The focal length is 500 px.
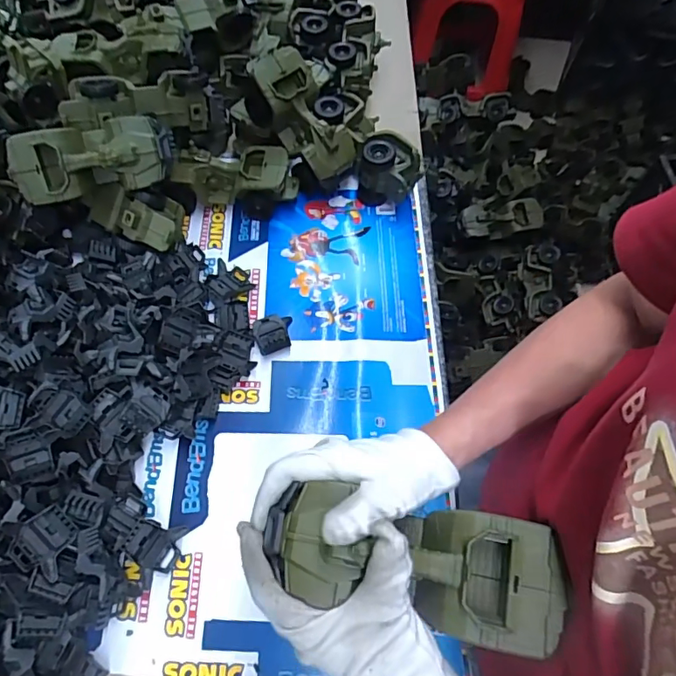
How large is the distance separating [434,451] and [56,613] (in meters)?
0.370

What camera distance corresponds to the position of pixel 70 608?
0.427m

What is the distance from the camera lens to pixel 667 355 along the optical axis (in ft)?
0.830

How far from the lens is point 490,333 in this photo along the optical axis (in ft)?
3.585

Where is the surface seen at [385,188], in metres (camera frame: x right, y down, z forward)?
(0.062, -0.204, 0.721)

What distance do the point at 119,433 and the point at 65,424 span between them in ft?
0.183

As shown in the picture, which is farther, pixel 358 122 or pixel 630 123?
pixel 630 123

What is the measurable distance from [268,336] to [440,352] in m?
0.211

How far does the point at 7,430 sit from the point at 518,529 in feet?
1.503

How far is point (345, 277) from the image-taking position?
2.228ft

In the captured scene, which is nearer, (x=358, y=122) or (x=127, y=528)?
(x=127, y=528)

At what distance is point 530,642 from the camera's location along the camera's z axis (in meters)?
0.300

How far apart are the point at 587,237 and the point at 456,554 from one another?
1396 mm

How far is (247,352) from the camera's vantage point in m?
0.590

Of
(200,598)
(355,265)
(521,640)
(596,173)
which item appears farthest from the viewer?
(596,173)

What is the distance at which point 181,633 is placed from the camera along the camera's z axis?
45.6 cm

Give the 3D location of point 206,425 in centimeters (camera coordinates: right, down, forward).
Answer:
(-15.3, 10.3, 56.1)

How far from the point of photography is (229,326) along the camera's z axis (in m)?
0.617

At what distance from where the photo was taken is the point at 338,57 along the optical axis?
0.792 metres

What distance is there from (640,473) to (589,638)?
13.2 cm

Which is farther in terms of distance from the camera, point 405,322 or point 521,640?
point 405,322

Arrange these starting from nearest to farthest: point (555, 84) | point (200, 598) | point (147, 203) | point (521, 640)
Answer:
point (521, 640) < point (200, 598) < point (147, 203) < point (555, 84)

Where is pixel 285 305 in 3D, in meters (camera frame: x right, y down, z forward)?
(-0.071, -0.041, 0.657)
